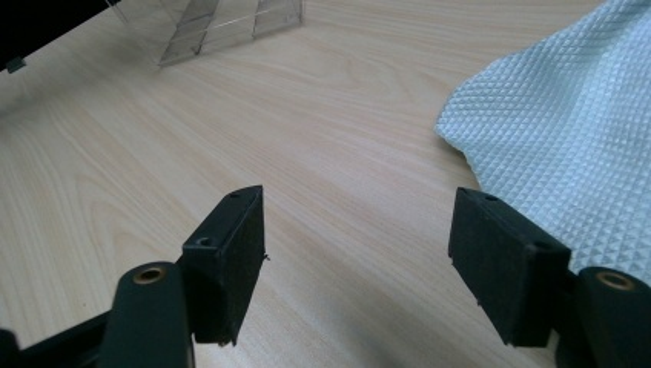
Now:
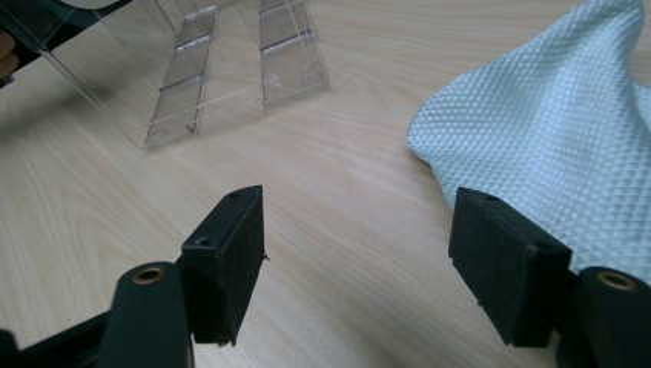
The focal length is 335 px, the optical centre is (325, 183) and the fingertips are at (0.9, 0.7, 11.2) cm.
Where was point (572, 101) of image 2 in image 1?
[618, 89]
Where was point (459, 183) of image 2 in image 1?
[495, 173]
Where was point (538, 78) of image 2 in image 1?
[579, 65]
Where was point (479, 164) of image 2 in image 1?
[515, 154]
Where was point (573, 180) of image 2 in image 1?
[624, 171]
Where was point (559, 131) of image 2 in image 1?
[603, 120]
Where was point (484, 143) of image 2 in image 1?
[520, 132]
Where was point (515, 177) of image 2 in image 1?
[554, 168]
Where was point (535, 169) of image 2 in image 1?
[576, 160]
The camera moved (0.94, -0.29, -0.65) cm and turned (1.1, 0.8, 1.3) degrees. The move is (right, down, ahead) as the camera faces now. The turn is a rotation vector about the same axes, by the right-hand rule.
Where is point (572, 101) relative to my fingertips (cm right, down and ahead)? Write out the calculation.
In image 1: (618, 89)
Lens distortion: small
Corrected for the turn = (618, 89) rotated by (-1.1, -0.8, -1.3) degrees = (606, 91)
Disparity in x = 606 − 572 = 34 px
Pixels from centre = 606 − 325 = 281 px
Depth = (focal length × move right − pixels from centre × move ahead) / disparity = (335 × 0.94 − 281 × (-0.65)) / 34 = (314.9 − (-182.65)) / 34 = 497.55 / 34 = 14.6 cm
Right of the camera = (x − centre x) × depth / focal length = (572 − 325) × 14.6 / 335 = 10.8 cm
Down from the camera = (y − centre y) × depth / focal length = (101 − 183) × 14.6 / 335 = -3.6 cm
Offset = (right, down, depth) − fingertips = (10.8, -3.6, 14.6) − (0.9, 0.7, 11.2) = (9.9, -4.3, 3.4) cm
Is that point where the fingertips would close? no
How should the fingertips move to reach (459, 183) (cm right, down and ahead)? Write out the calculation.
In image 1: (495, 173)
Lens distortion: small
Corrected for the turn = (495, 173) rotated by (-1.1, -0.8, -1.3) degrees = (489, 176)
Disparity in x = 489 − 459 = 30 px
Pixels from centre = 489 − 325 = 164 px
Depth = (focal length × move right − pixels from centre × move ahead) / disparity = (335 × 0.94 − 164 × (-0.65)) / 30 = (314.9 − (-106.6)) / 30 = 421.5 / 30 = 14.1 cm
Right of the camera = (x − centre x) × depth / focal length = (459 − 325) × 14.1 / 335 = 5.6 cm
Down from the camera = (y − centre y) × depth / focal length = (183 − 183) × 14.1 / 335 = 0.0 cm
Offset = (right, down, depth) − fingertips = (5.6, 0.0, 14.1) − (0.9, 0.7, 11.2) = (4.7, -0.7, 2.9) cm
Is that point where the fingertips would close? no
